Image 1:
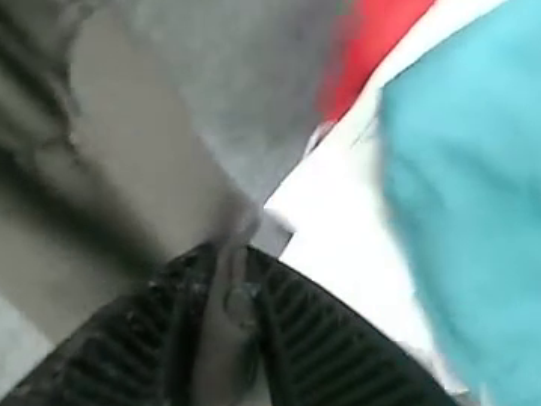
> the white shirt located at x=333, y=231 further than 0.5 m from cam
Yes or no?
No.
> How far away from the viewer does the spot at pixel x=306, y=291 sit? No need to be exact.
0.12 m.
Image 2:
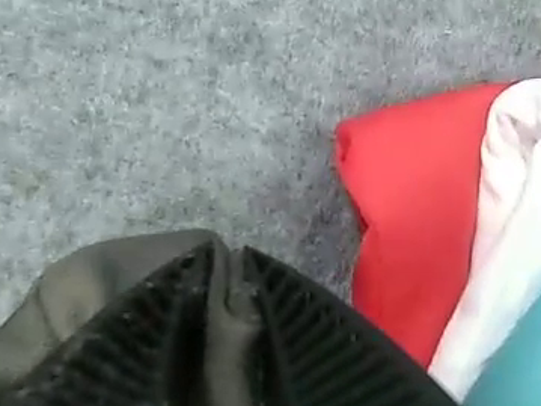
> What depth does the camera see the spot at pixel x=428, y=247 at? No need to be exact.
0.15 m.
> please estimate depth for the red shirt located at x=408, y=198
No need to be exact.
0.15 m.
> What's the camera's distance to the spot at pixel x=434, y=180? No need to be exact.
0.15 m.
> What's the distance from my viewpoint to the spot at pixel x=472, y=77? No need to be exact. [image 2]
0.19 m.
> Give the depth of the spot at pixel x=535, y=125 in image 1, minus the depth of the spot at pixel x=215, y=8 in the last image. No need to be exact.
0.05 m.
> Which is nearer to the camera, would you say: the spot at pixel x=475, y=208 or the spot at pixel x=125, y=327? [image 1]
The spot at pixel x=125, y=327.
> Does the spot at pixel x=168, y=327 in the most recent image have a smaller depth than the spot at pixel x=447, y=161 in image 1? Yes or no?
Yes.
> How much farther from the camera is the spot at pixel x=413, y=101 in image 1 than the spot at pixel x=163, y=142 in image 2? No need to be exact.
0.04 m.
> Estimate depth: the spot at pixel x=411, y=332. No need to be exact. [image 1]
0.25 m.
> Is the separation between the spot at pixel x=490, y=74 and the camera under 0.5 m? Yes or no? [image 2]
Yes.
